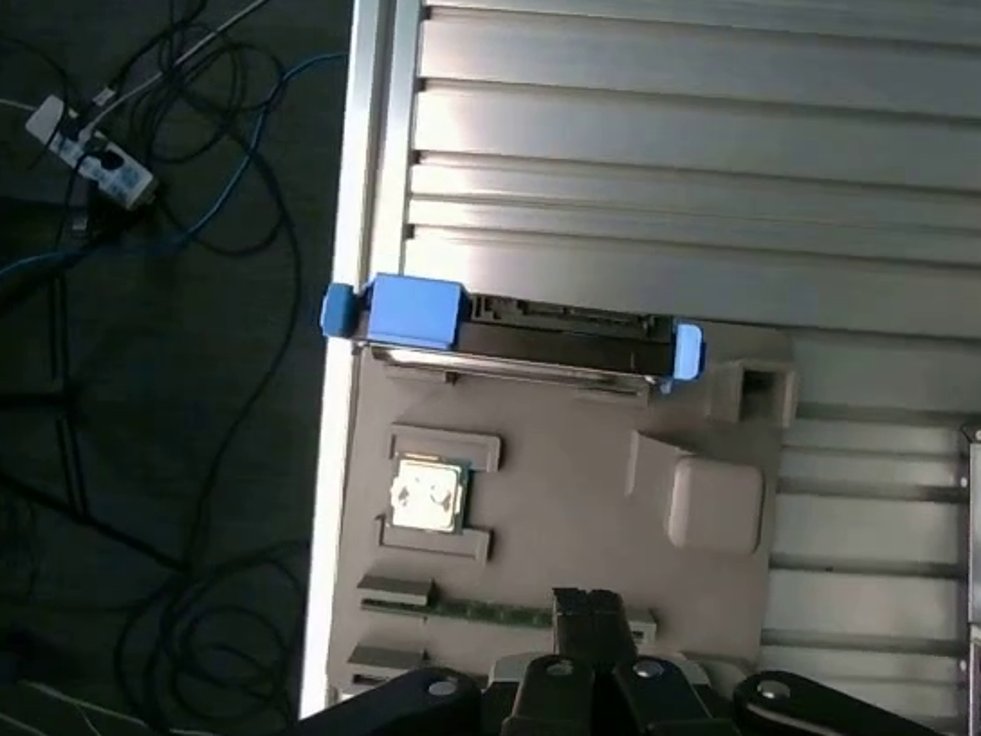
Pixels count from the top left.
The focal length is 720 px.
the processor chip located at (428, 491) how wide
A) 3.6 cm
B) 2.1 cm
A
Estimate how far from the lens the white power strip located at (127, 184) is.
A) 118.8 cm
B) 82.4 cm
A
